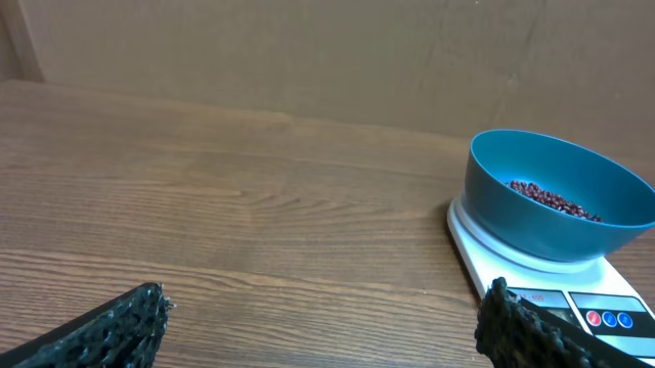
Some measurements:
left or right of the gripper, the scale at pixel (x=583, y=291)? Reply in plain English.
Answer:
To bring the tool in line with the scale, nudge it right.
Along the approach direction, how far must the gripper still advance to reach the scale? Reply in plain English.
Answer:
Ignoring sideways offset, the scale is ahead of the fingertips along the gripper's pointing direction by 157 mm.
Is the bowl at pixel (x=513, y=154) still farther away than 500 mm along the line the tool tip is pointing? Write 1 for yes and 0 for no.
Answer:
0
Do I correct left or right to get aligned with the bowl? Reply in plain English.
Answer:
With the gripper as reference, the bowl sits to the right.
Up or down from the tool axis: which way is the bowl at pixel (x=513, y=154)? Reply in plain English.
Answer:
In gripper coordinates, pointing straight at the bowl at pixel (x=513, y=154) requires the gripper to move down.
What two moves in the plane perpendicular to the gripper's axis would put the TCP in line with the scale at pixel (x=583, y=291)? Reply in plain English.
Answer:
To line the gripper up with the scale at pixel (x=583, y=291) in its own frame, it should move 234 mm to the right and 149 mm down.
